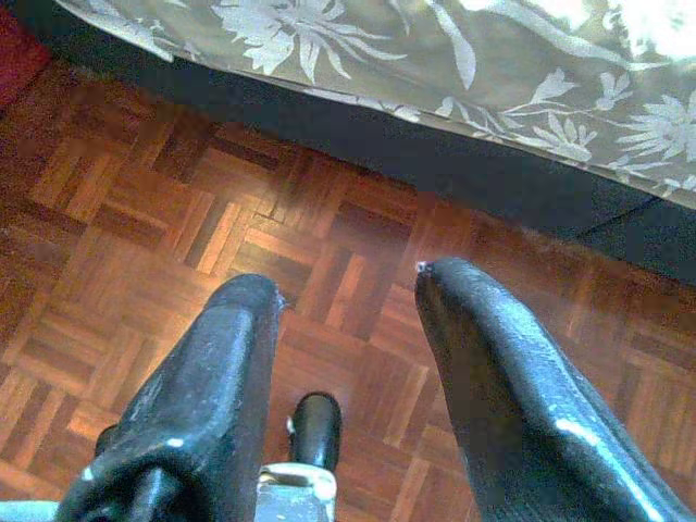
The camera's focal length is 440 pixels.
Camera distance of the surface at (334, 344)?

About 0.701 m from the camera.

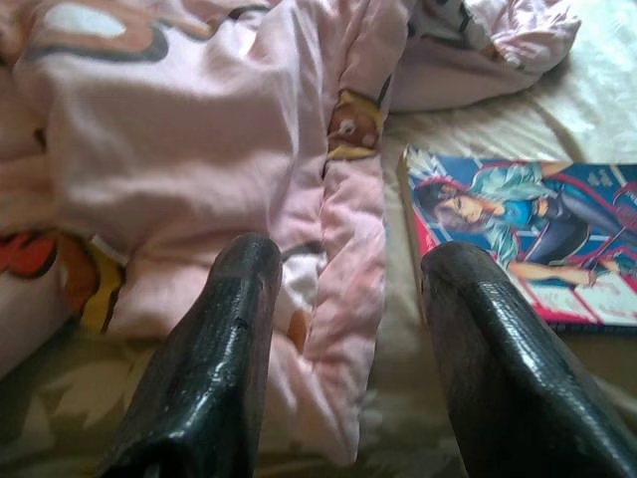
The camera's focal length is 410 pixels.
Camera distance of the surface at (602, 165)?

About 0.334 m from the camera.

